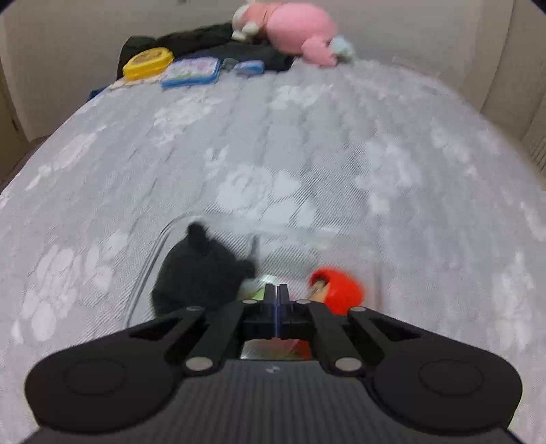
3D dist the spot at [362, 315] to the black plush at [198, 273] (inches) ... 4.6
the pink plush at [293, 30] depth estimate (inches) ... 26.0
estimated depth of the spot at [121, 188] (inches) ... 12.3
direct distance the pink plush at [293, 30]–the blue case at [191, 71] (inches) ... 15.9
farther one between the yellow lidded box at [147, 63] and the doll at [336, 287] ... yellow lidded box
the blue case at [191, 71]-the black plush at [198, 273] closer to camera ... black plush
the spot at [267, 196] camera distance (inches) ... 12.4
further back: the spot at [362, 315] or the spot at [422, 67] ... spot at [422, 67]
